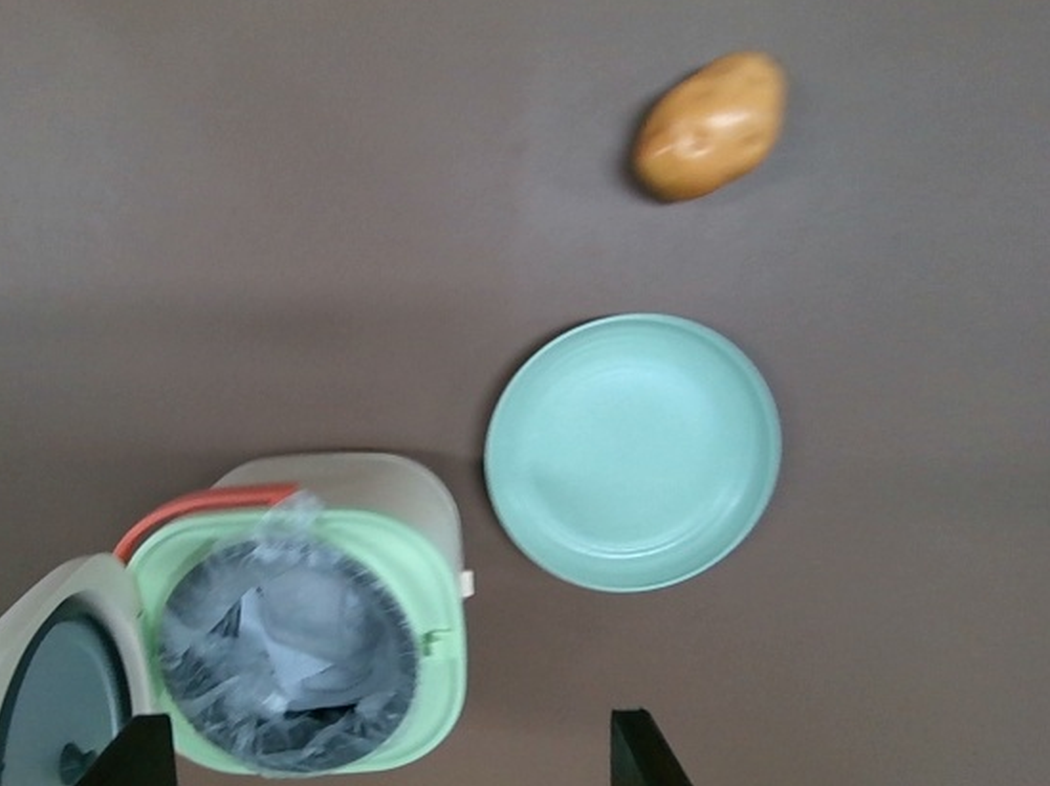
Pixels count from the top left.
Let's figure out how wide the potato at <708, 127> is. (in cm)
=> 6.7
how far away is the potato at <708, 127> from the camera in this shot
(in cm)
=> 42.7
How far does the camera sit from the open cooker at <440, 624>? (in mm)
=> 382
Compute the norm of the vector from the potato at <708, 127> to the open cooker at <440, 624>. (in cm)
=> 32.3
